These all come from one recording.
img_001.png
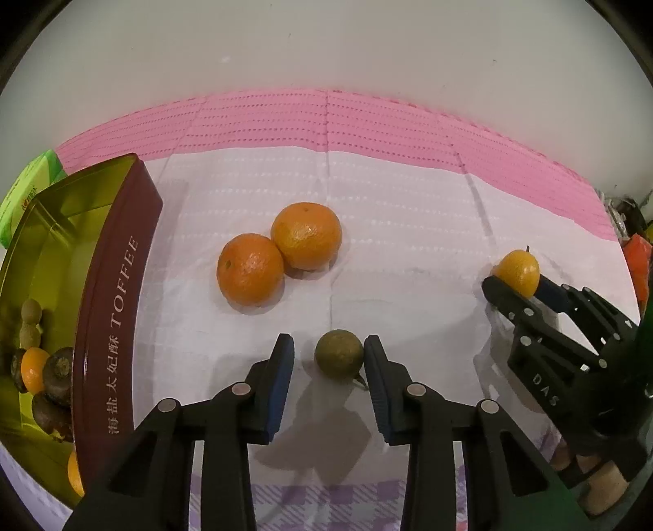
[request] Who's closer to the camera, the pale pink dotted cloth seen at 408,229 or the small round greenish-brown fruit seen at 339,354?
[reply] The nearer one is the small round greenish-brown fruit.
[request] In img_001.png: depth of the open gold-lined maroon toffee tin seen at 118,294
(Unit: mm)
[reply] Estimated at 111 mm.
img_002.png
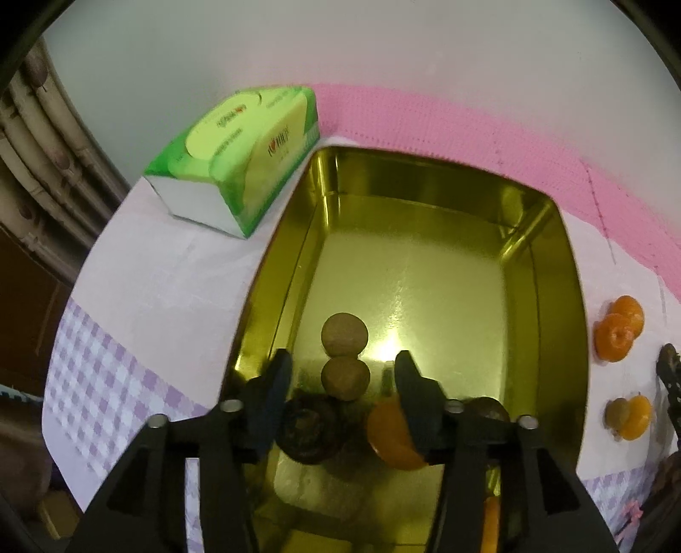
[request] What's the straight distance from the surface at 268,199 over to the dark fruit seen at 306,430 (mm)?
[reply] About 167 mm.
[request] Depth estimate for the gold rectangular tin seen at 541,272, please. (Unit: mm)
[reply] Maybe 155 mm.
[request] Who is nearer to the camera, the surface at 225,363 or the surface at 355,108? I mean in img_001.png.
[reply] Closer: the surface at 225,363
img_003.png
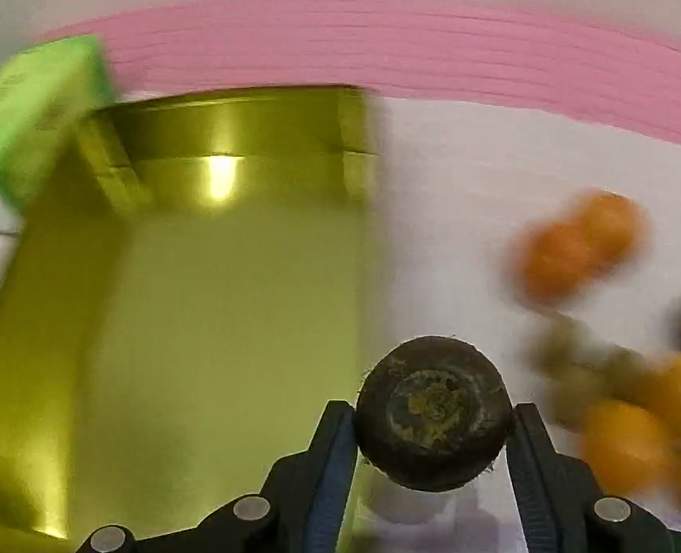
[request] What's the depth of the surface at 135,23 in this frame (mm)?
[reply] Roughly 415 mm.
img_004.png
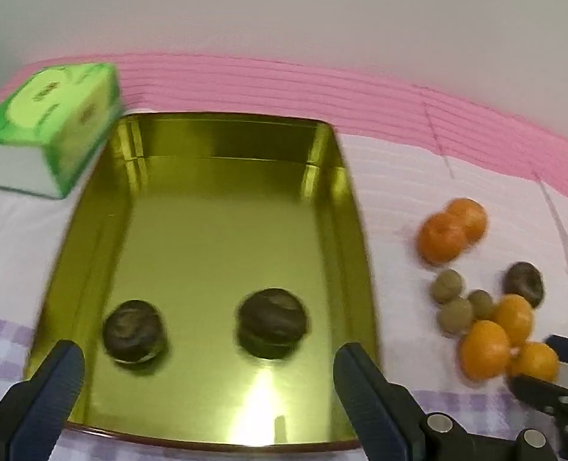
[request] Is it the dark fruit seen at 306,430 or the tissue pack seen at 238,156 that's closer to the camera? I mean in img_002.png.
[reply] It's the dark fruit.
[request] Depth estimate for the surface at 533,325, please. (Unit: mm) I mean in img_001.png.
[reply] Roughly 112 mm from the viewpoint.
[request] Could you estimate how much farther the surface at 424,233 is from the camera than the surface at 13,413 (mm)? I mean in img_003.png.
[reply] That's about 67 mm.
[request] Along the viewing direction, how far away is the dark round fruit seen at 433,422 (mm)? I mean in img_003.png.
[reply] About 108 mm from the camera.
